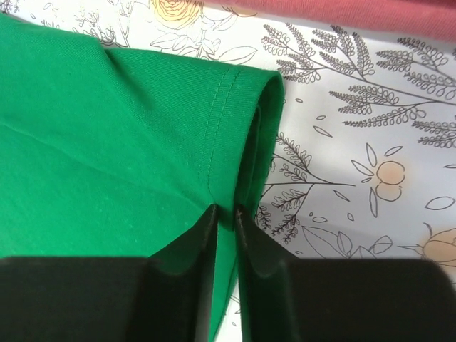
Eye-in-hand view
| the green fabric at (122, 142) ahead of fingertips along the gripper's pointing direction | 4.2 centimetres |
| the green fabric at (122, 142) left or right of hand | Left |
